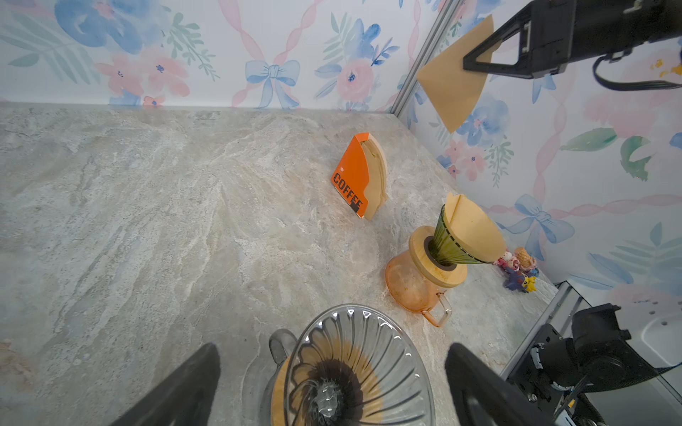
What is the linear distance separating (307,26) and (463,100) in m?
0.44

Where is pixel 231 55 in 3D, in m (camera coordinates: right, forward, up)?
(-0.233, 0.532, 0.340)

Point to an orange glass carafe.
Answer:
(413,284)

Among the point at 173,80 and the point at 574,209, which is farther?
the point at 574,209

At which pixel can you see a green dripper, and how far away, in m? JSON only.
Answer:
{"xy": [447, 243], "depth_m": 0.328}

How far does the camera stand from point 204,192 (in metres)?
0.42

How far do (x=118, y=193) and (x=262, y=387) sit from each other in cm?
34.2

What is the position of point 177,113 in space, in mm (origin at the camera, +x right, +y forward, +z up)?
(-338, 508, 209)

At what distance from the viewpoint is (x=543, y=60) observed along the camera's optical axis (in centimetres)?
24.3

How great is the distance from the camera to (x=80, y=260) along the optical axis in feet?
0.98

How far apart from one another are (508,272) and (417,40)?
702mm

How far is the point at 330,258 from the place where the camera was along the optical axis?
1.397ft

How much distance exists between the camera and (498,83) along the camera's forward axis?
2.199 feet

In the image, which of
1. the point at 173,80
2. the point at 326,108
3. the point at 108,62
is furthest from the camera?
the point at 326,108

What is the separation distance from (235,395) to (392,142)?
70.5cm

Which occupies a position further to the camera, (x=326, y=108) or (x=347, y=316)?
(x=326, y=108)

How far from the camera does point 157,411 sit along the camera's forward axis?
2.46 inches

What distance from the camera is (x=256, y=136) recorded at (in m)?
0.55

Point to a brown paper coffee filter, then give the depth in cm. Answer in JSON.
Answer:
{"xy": [450, 88], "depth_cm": 34.0}

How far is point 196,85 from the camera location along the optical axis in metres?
0.54
